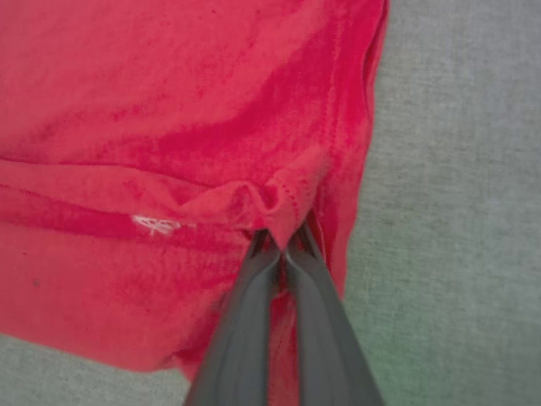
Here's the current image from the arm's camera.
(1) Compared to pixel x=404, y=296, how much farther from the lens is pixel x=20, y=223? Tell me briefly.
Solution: From the viewpoint, pixel x=20, y=223 is farther than pixel x=404, y=296 by approximately 1.1 in.
